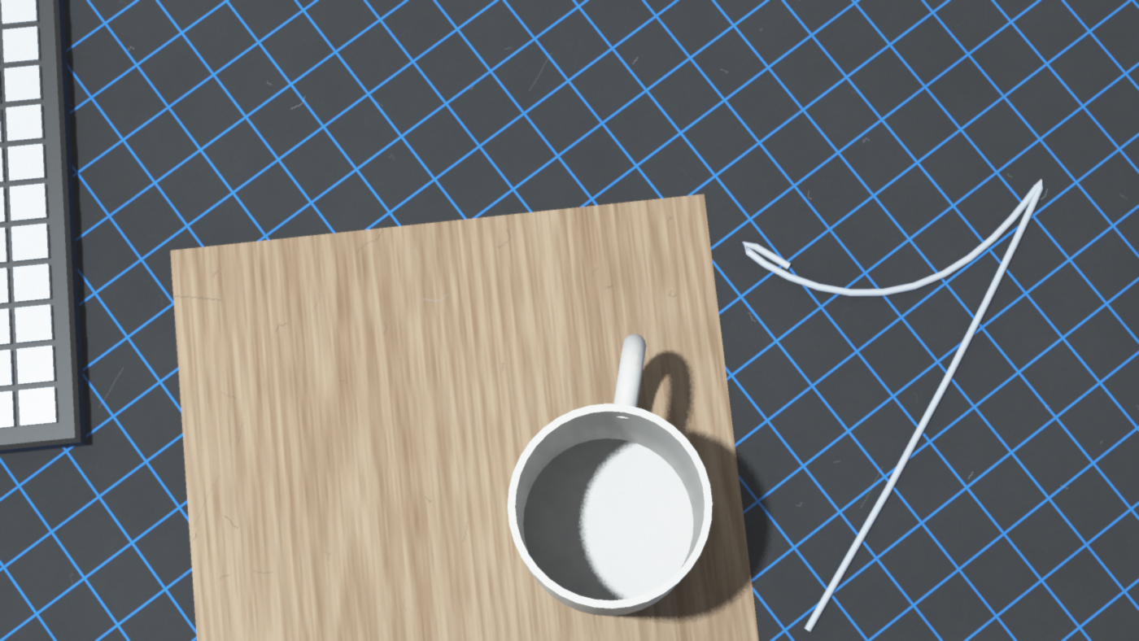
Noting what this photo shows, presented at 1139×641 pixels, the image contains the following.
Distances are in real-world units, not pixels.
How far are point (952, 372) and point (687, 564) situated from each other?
0.594ft

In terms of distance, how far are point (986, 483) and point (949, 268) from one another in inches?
3.94

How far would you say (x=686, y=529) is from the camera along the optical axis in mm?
856

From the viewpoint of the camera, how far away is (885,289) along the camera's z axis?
87.7 centimetres

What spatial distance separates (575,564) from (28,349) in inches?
10.46

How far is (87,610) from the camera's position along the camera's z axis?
85.8 cm

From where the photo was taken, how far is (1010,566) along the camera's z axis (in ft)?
2.809

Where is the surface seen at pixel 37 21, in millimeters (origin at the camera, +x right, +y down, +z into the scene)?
(-249, -140, 894)

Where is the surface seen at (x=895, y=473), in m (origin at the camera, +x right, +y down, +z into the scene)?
(0.147, 0.069, 0.861)

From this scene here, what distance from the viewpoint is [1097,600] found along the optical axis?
2.798 ft

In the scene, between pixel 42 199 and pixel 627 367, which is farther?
pixel 42 199

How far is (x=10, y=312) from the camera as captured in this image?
0.869 m

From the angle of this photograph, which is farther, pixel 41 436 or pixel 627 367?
pixel 41 436

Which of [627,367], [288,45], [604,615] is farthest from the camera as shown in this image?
[288,45]

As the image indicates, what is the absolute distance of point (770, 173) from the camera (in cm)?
89.1

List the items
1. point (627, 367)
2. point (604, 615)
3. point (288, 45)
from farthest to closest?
point (288, 45) > point (604, 615) > point (627, 367)

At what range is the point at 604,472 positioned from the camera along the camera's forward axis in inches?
33.91

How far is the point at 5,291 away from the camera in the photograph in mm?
868

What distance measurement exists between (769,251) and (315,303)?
211 millimetres

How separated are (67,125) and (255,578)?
230mm

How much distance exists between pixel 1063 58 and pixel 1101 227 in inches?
3.26

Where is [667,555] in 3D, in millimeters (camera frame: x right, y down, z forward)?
(44, 105, 854)
